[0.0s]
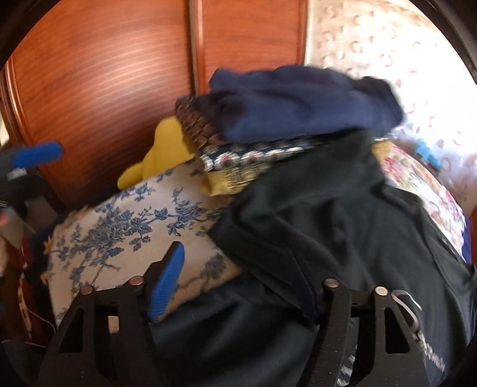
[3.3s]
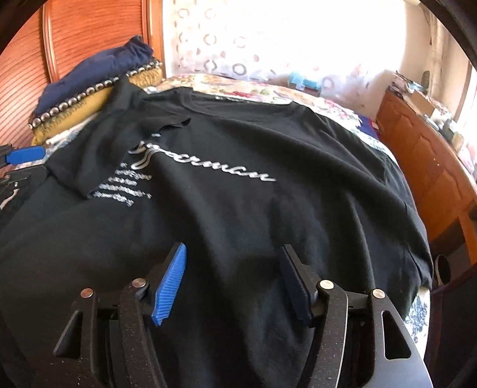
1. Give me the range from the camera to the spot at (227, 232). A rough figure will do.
about 130 mm
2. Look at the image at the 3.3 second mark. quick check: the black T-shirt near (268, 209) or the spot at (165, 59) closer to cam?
the black T-shirt near (268, 209)
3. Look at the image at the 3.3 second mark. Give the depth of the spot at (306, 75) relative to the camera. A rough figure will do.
about 1518 mm
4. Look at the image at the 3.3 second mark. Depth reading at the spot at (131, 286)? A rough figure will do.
about 65 mm
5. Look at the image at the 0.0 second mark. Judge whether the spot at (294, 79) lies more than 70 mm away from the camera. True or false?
true
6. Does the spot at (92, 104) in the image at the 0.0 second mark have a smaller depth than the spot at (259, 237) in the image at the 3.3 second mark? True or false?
false
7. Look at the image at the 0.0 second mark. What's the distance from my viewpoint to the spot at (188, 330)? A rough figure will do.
about 97 mm
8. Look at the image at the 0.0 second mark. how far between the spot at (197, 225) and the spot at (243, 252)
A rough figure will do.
about 52 mm
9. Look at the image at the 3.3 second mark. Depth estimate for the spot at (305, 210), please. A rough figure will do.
about 147 mm
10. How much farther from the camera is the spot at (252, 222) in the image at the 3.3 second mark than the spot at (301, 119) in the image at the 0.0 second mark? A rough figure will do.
23 mm
